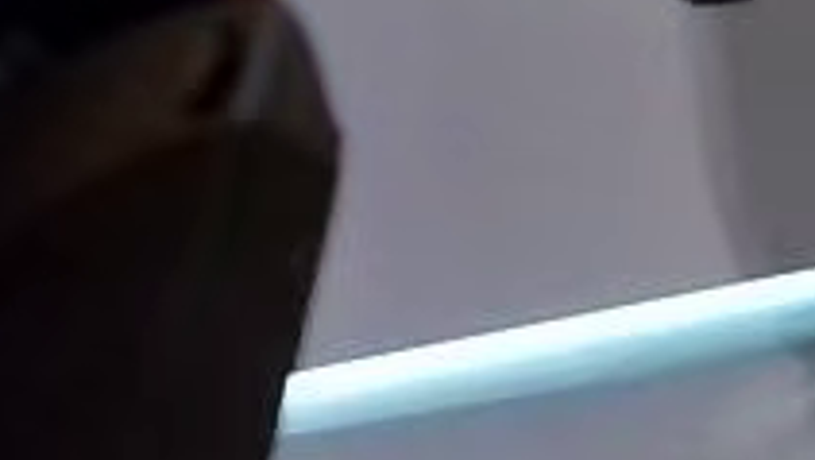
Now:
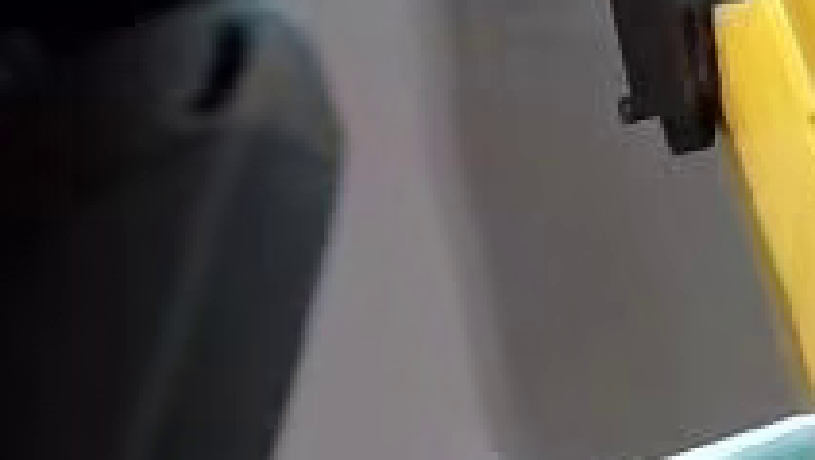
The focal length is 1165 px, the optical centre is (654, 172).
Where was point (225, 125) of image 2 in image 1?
on the gripper
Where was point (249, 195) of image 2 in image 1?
on the gripper
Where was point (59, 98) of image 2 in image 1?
on the gripper
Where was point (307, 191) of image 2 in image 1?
on the gripper
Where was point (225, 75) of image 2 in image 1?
on the gripper
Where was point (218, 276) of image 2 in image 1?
on the gripper
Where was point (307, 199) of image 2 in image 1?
on the gripper
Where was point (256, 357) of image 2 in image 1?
on the gripper
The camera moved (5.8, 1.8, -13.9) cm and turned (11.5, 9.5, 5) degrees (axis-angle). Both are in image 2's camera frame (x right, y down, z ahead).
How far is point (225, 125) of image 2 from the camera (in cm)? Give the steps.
In image 1: it moves with the camera, so can't triangulate
Estimated depth ≈ 6.0 cm
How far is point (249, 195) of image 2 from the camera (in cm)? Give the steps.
In image 1: it moves with the camera, so can't triangulate
Estimated depth ≈ 6.2 cm
